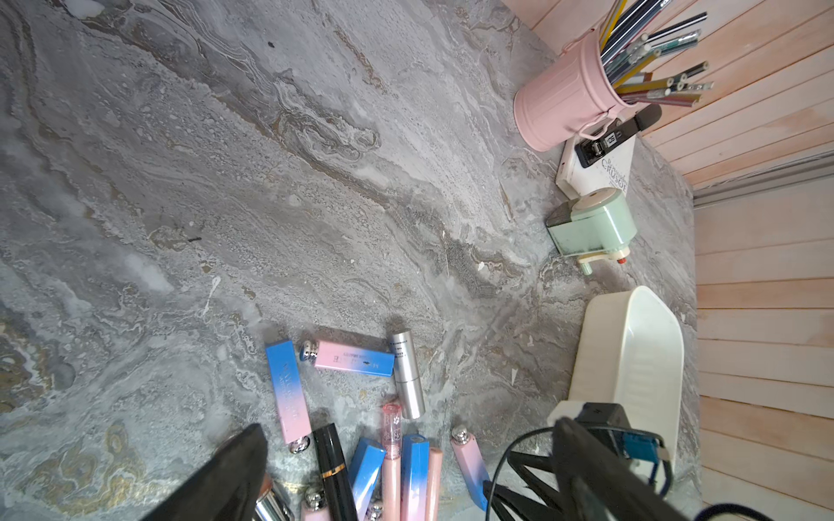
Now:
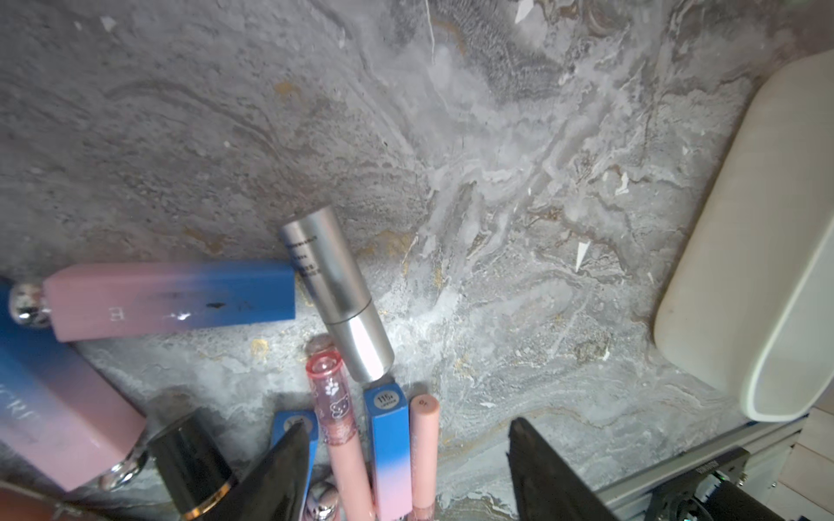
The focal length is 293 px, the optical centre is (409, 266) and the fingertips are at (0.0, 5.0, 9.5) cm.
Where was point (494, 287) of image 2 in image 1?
[470, 385]
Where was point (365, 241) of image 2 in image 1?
[415, 349]
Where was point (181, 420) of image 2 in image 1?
[325, 425]
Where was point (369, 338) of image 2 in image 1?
[416, 395]
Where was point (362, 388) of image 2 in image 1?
[408, 424]
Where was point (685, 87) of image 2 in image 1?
[552, 300]
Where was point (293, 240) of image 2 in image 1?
[396, 341]
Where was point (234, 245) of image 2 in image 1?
[366, 341]
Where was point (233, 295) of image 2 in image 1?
[372, 359]
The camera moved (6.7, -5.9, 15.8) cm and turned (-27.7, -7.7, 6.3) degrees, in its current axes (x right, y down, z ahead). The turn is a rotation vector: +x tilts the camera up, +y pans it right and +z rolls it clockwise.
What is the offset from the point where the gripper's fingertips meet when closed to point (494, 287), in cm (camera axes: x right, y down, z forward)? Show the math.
Same point in image 1: (470, 385)
Lens distortion: small, but non-square pixels can throw off triangulation
Depth ≈ 17.0 cm
Right of the camera = (x - centre x) · depth / focal length = (494 - 409) · 17.0 / 293 = 4.9 cm
Down from the camera = (y - centre y) · depth / focal length = (287 - 266) · 17.0 / 293 = 1.2 cm
Offset = (right, down, depth) - fingertips = (4.9, 1.2, 17.0) - (0.0, 5.0, 9.5) = (4.9, -3.8, 7.5) cm
Between the fingers? no
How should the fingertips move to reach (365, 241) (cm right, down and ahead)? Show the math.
Same point in image 1: (415, 349)
Lens distortion: small
Corrected for the turn = (415, 349) rotated by (27.7, 7.7, -6.3) degrees = (456, 201)
Disparity in x = 456 - 365 = 91 px
Pixels from centre = 456 - 409 = 47 px
Depth = (focal length · move right - pixels from centre · move ahead) / disparity = (293 · 6.7 - 47 · 15.8) / 91 = (1963.1 - 742.6) / 91 = 1220.5 / 91 = 13.4 cm
Right of the camera = (x - centre x) · depth / focal length = (365 - 409) · 13.4 / 293 = -2.0 cm
Down from the camera = (y - centre y) · depth / focal length = (241 - 266) · 13.4 / 293 = -1.1 cm
Offset = (right, down, depth) - fingertips = (-2.0, -1.1, 13.4) - (0.0, 5.0, 9.5) = (-2.0, -6.1, 3.9) cm
Between the fingers? no
